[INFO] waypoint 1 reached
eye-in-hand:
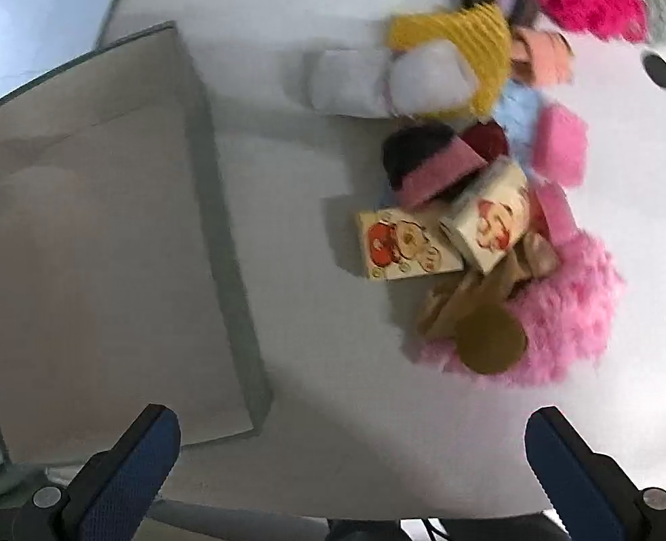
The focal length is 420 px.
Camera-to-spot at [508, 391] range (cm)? 31.6 cm
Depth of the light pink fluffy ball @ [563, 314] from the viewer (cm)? 25.6 cm
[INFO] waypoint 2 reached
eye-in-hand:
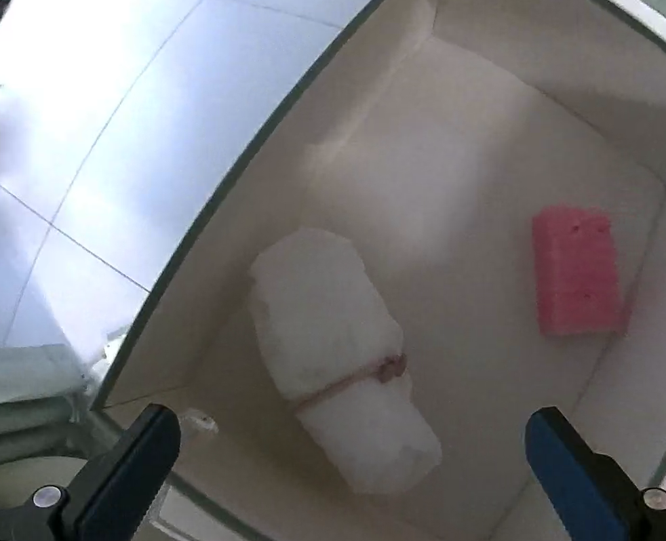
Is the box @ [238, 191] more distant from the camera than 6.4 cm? yep
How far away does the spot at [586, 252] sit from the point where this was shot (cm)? 19.6 cm
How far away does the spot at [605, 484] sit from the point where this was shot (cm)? 6.3 cm
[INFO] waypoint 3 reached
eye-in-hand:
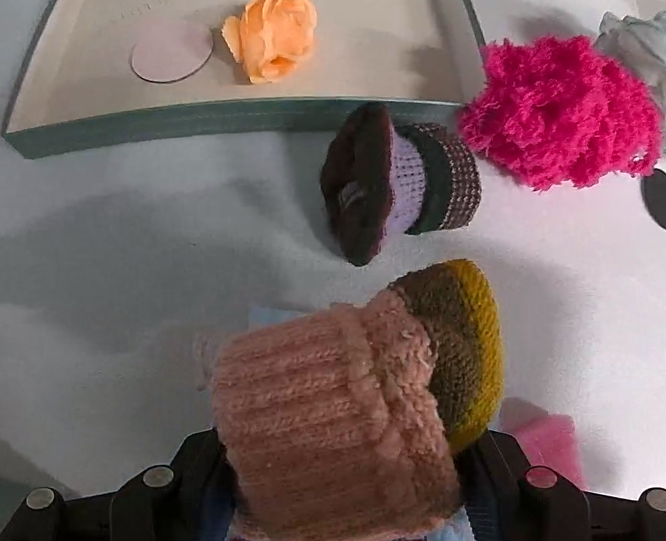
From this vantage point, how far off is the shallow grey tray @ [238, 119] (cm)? 21.6 cm
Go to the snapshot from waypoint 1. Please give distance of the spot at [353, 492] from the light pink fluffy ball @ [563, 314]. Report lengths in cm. 21.3 cm
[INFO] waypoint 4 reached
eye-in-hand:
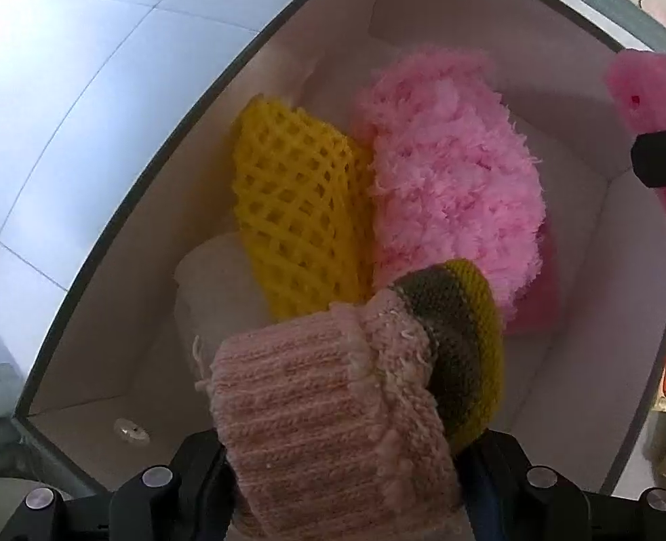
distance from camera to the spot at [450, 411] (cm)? 8.2 cm
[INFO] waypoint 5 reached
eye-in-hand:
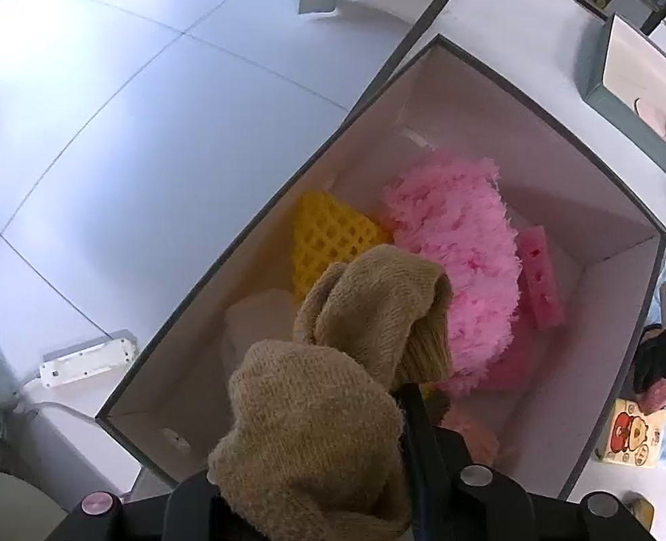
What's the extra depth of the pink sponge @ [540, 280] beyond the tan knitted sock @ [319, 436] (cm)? 18.1 cm
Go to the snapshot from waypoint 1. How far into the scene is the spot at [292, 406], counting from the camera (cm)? 31.1 cm
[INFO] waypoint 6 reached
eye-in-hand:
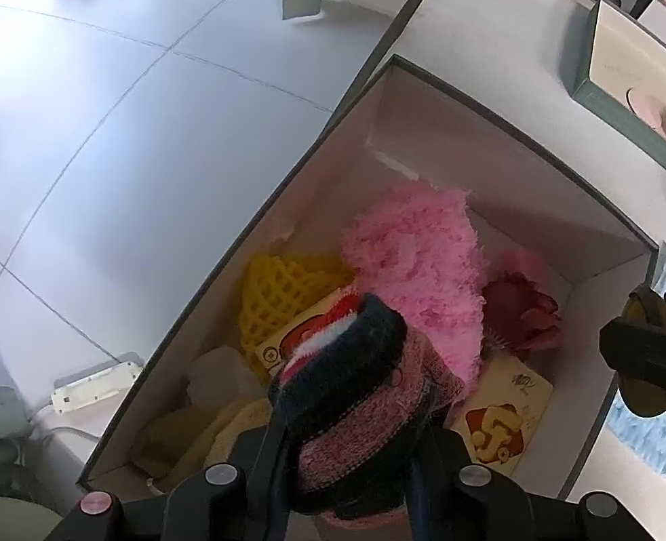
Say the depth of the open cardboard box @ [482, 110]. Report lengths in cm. 21.2 cm
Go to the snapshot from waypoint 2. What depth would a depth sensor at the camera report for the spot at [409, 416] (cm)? 16.8 cm
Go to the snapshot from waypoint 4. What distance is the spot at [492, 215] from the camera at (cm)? 15.7 cm
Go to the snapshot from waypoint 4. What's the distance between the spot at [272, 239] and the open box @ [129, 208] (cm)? 5.3 cm
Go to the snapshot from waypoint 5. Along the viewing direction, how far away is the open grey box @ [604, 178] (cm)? 22.1 cm
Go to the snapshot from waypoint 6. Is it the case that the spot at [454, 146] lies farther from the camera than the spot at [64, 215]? nope
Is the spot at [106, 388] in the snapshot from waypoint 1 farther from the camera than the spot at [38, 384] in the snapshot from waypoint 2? nope
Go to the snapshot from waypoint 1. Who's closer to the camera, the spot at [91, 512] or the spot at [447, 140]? the spot at [91, 512]
